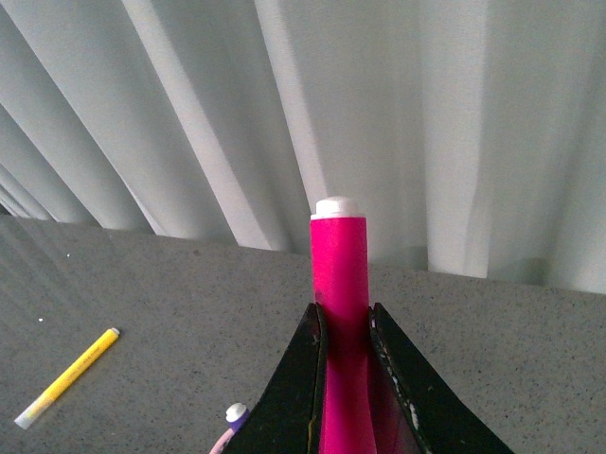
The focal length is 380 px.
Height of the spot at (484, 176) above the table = 14.5 centimetres.
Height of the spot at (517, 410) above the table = 0.0 centimetres.
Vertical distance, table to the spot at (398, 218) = 3.3 centimetres.
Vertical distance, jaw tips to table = 27.5 centimetres.
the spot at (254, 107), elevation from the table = 20.2 centimetres.
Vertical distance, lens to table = 35.6 centimetres.
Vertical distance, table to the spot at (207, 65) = 26.6 centimetres.
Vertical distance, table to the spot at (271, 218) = 4.8 centimetres.
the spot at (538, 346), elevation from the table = 0.0 centimetres.
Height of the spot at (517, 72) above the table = 22.9 centimetres.
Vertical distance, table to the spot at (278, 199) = 6.7 centimetres.
